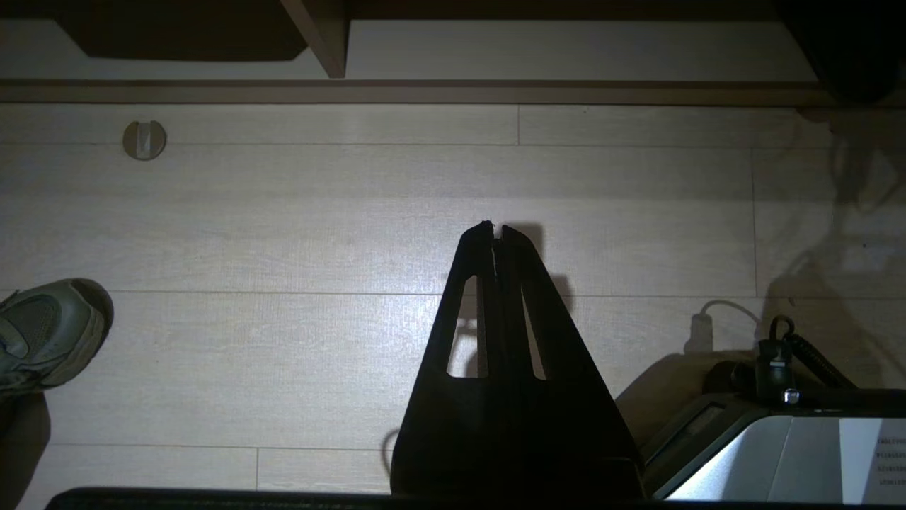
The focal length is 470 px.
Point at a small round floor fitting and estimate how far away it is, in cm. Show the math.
Location: (144, 140)
Opposite edges: (122, 140), (167, 140)
Size in the image = 167 − 122 = 45 px
Real size ≈ 5.9 cm
Depth = focal length × real size ÷ size in the image = 470 × 5.9 ÷ 45 = 61.6 cm
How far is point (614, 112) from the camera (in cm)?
61.6
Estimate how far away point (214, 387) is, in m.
0.593
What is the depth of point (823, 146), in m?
0.616
